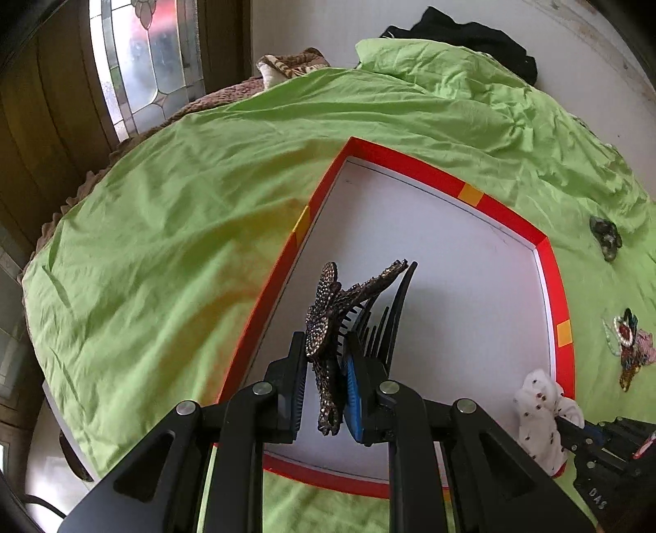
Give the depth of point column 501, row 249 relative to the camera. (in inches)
about 8.4 in

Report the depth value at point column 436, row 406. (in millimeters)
about 69 mm

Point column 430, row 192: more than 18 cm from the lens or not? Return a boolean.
true

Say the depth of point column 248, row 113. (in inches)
about 11.3 in

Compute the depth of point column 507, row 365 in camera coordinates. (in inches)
about 5.8 in

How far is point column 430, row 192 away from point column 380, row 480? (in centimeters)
about 24.7 cm

